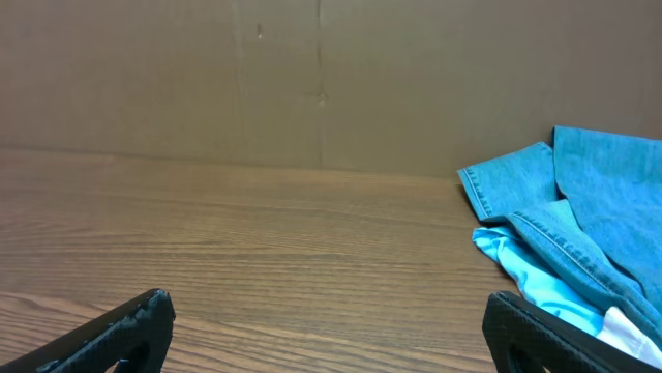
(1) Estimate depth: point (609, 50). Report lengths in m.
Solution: 0.490 meters
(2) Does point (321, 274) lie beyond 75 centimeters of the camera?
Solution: No
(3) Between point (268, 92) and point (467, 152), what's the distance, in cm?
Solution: 36.6 centimeters
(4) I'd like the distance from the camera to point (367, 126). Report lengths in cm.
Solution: 59.4 centimeters
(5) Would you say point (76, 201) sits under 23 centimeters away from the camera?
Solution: No
